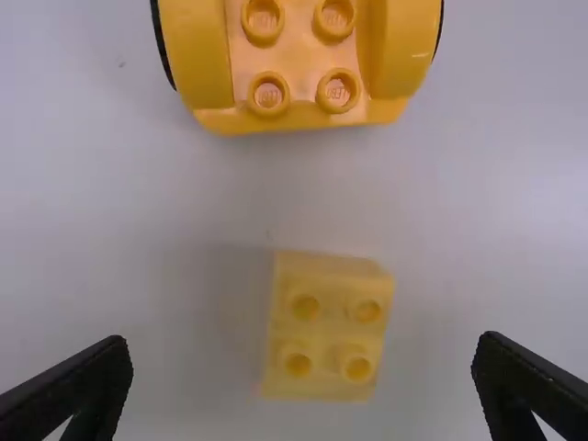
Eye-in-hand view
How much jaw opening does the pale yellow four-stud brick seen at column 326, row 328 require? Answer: approx. 0.031 m
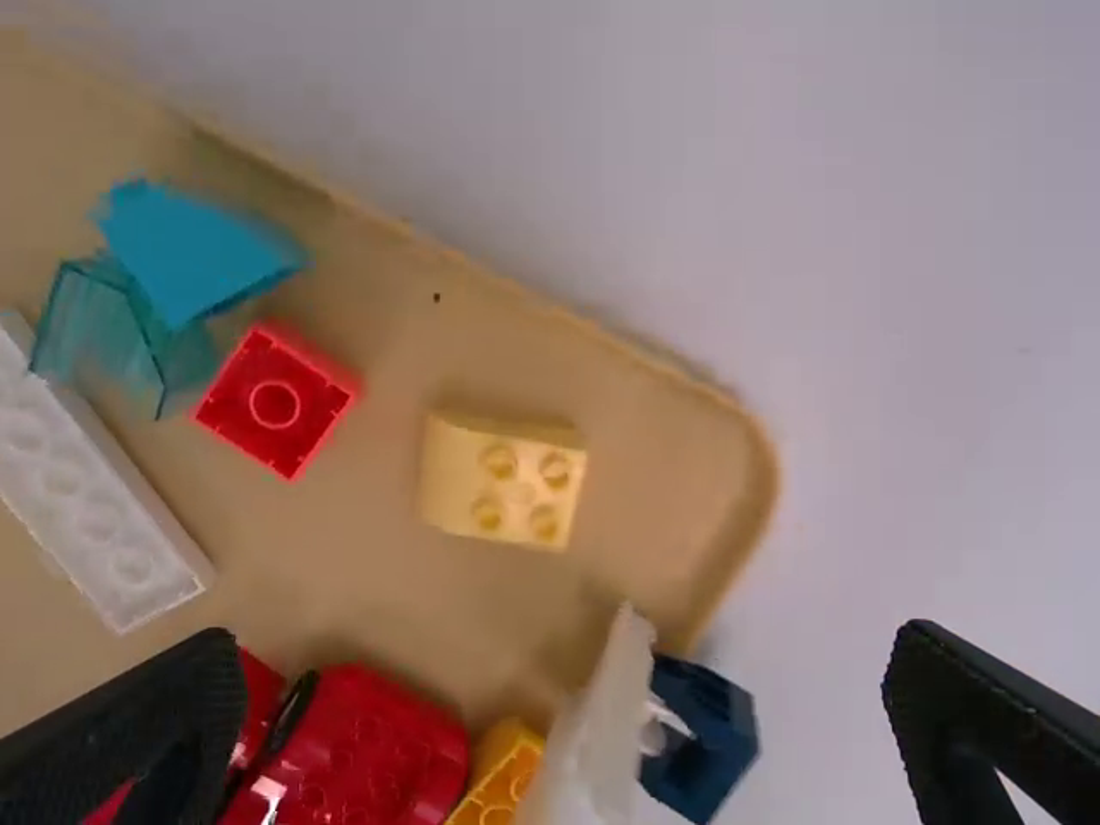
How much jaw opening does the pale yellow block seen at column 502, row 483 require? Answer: approx. 0.047 m
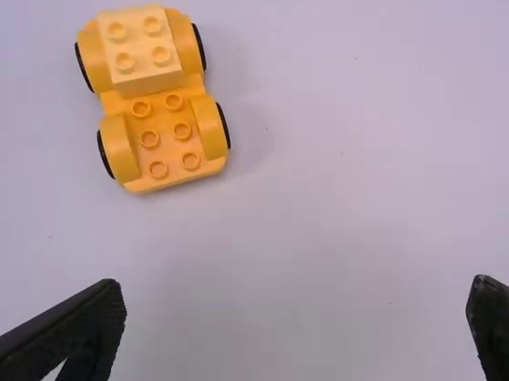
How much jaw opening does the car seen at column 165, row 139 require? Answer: approx. 0.051 m
